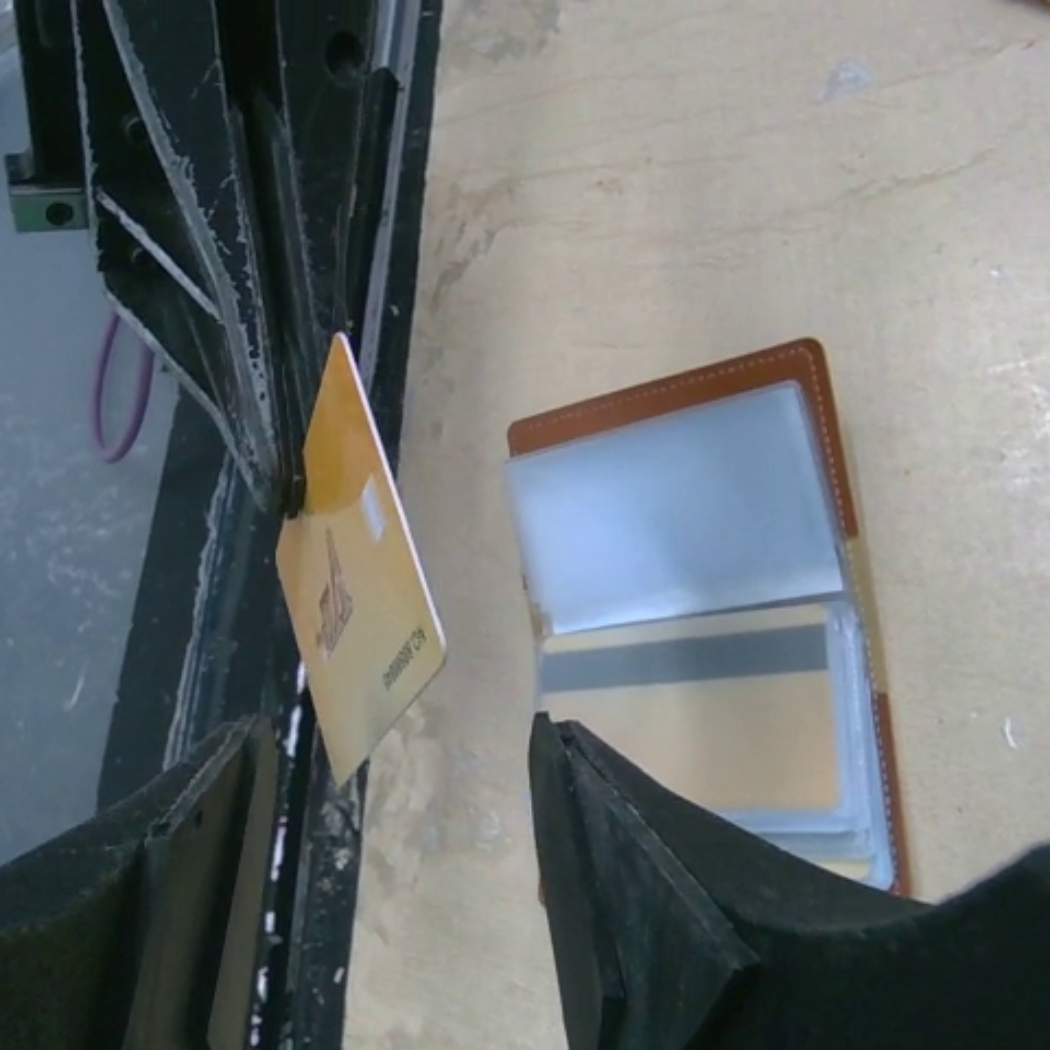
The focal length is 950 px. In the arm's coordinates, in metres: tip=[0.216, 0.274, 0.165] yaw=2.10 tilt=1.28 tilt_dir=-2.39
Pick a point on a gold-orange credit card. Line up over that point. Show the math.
Gold-orange credit card: pixel (362, 611)
Spot straight below the gripper: (728, 873)
Error right in the image: about -0.004 m
Error up in the image: about 0.025 m
Image right, in the arm's axes = (cos(yaw), sin(yaw)) = (cos(2.10), sin(2.10)) = (-0.505, 0.863)
Image up, in the arm's axes = (-sin(yaw), cos(yaw)) = (-0.863, -0.505)
Move = error right * image right + error up * image up = -0.004 * (-0.505, 0.863) + 0.025 * (-0.863, -0.505) = (-0.020, -0.016) m
Target = tip + move = (0.216, 0.274) + (-0.020, -0.016) = (0.196, 0.258) m
Distance to move = sqrt((-0.020)^2 + (-0.016)^2) = 0.026 m
Lined up already (within 0.02 m)? 0.026 >= 0.02, so no
